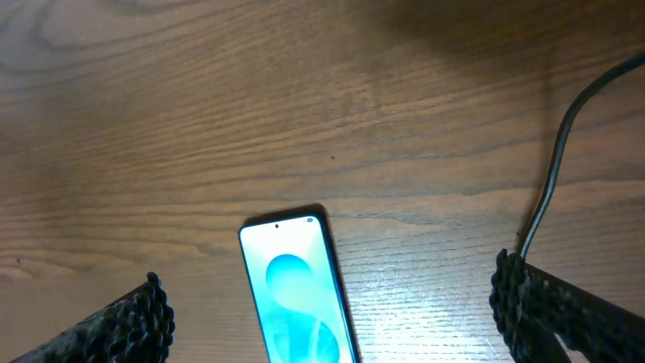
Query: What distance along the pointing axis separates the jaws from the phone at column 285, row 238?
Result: 139 millimetres
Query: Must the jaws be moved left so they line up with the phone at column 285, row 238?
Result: Yes
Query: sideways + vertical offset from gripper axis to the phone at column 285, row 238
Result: Left: 27 millimetres and down: 75 millimetres
